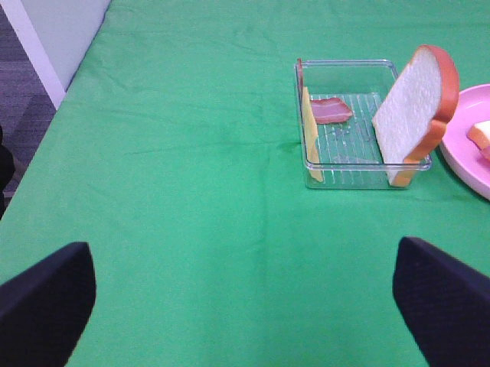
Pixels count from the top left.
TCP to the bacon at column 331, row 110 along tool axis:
16.0 inches.
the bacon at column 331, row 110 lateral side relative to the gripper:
Right.
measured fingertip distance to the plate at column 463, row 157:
16.9 inches.
